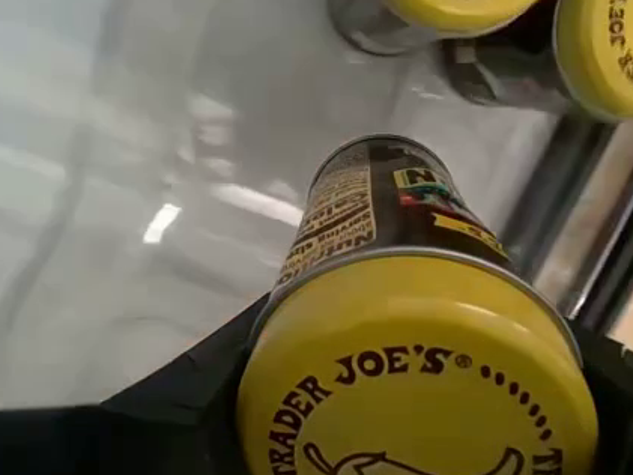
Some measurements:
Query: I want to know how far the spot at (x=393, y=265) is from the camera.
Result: 2.6 in.
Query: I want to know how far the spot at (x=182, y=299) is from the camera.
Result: 9.6 in.
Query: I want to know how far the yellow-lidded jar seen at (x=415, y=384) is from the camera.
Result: 2.5 in.
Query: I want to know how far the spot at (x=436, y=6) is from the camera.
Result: 4.1 in.
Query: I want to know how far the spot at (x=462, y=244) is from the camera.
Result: 2.8 in.
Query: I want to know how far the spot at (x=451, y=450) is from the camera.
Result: 2.6 in.
